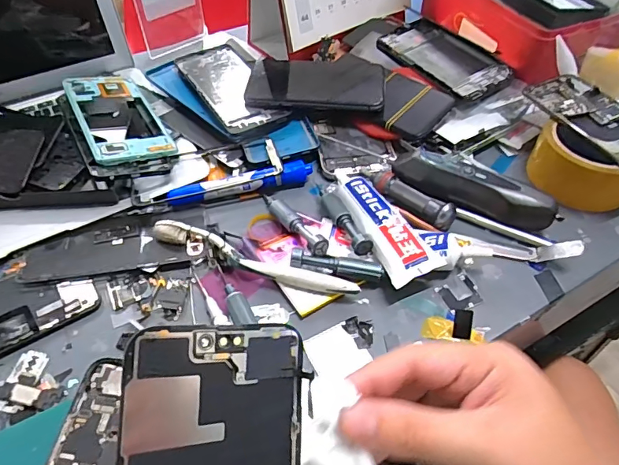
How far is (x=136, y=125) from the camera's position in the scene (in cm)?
46.6

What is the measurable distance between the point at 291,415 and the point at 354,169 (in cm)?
29.0

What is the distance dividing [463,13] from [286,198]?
13.66 inches

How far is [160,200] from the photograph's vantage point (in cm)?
40.8

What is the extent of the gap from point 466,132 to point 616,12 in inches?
9.42

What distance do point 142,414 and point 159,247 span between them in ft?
0.77

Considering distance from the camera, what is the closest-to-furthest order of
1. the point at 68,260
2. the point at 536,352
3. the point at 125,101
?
the point at 68,260 < the point at 125,101 < the point at 536,352

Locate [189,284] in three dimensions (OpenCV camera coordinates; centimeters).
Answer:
(-9.6, 4.2, 36.5)

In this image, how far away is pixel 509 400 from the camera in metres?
0.21

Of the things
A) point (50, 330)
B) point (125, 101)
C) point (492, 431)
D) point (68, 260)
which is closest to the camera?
point (492, 431)

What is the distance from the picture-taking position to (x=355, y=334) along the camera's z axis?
34.0cm

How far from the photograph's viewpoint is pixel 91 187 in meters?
0.41

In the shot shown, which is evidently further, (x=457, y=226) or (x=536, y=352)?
(x=536, y=352)

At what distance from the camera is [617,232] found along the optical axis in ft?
1.33

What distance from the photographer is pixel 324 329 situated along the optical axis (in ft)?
1.12

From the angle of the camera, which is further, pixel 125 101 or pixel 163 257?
pixel 125 101

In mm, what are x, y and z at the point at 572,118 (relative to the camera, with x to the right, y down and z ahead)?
(255, -110, 439)

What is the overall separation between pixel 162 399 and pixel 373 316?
0.683 feet

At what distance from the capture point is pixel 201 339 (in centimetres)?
18.0

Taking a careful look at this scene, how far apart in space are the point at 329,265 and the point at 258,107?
209 millimetres

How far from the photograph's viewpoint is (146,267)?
1.228ft

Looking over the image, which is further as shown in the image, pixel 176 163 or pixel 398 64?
pixel 398 64

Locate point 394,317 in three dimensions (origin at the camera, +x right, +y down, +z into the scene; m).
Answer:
(0.065, 0.065, 0.351)
